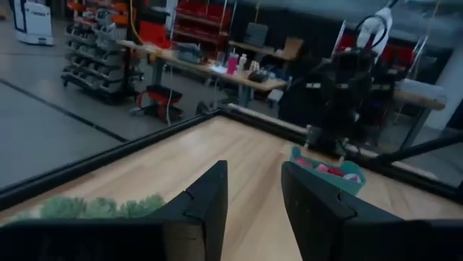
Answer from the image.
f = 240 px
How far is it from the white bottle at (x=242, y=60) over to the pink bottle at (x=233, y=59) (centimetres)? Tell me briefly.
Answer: It comes to 16.2 centimeters.
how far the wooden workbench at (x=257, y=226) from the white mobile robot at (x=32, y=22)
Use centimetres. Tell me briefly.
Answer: Looks like 618.0 centimeters.
